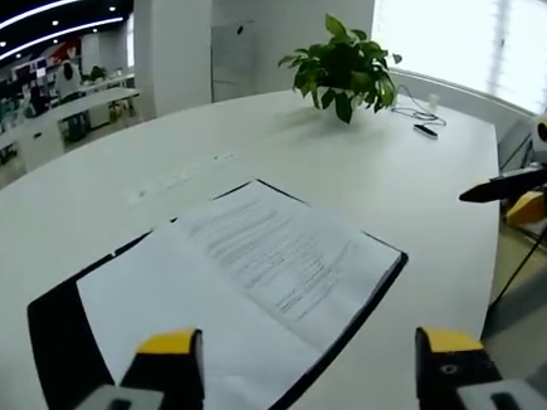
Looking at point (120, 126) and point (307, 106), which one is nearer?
point (307, 106)

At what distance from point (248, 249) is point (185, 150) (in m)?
0.437

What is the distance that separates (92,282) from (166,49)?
2743mm

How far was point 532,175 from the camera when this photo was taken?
20.6 cm

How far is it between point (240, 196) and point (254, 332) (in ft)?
0.854

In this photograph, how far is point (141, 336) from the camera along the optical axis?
9.44 inches

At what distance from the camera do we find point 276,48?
2695 millimetres

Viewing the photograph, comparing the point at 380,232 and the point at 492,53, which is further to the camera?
the point at 492,53

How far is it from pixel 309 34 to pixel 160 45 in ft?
5.117

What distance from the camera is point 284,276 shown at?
1.013 ft

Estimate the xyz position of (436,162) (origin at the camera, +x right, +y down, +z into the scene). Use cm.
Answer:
(44.9, -12.1, 62.8)

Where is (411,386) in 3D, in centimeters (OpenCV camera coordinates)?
(12.7, 17.7, 18.5)

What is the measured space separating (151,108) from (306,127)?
238.6 cm

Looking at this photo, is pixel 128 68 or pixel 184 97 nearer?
pixel 184 97

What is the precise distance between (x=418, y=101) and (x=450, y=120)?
45.3cm

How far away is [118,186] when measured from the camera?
523mm

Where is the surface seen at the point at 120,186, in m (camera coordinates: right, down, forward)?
(-0.346, -0.041, 0.523)

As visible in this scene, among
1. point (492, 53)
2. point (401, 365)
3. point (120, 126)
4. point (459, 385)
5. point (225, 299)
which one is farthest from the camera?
point (120, 126)

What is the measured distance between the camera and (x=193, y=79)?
268.0 cm

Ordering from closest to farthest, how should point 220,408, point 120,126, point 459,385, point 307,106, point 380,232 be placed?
point 459,385 → point 220,408 → point 380,232 → point 307,106 → point 120,126

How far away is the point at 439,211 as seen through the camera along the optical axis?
43.0 centimetres

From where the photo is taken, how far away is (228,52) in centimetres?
311.9

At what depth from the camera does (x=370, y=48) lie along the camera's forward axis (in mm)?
734
